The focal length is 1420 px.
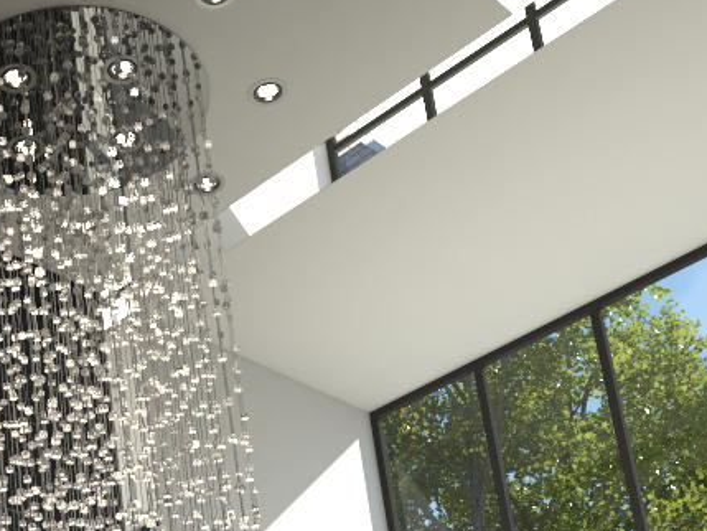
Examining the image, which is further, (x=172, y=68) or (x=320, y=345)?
(x=320, y=345)

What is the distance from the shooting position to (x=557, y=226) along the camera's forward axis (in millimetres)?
8750

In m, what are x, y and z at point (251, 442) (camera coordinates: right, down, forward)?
(-0.62, 1.07, 9.02)

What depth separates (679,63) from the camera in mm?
7726

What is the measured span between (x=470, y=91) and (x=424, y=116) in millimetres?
254

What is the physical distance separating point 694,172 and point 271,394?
2.83 m

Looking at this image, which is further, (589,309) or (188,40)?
(589,309)

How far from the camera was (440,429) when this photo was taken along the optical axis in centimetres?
993

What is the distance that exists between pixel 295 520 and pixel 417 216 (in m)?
2.03

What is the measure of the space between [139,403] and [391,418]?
4.05 meters

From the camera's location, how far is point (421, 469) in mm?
9912

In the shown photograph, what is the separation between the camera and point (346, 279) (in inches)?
348

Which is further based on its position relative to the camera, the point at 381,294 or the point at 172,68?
the point at 381,294

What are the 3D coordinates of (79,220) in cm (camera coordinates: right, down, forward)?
(-115, -20, 622)

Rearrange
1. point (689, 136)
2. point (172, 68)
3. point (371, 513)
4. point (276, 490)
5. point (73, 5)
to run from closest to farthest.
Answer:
1. point (73, 5)
2. point (172, 68)
3. point (689, 136)
4. point (276, 490)
5. point (371, 513)

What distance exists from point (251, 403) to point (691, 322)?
2696mm

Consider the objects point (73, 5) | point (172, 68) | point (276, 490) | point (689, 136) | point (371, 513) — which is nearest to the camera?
point (73, 5)

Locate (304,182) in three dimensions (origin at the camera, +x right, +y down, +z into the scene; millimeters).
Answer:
(-268, -418, 7965)

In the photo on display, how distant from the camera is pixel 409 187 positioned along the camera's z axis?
26.8ft

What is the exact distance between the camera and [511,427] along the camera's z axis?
9582 millimetres

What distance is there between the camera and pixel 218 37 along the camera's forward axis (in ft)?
22.8

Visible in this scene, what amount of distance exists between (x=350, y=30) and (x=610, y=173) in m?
2.01

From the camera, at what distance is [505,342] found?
9803 millimetres
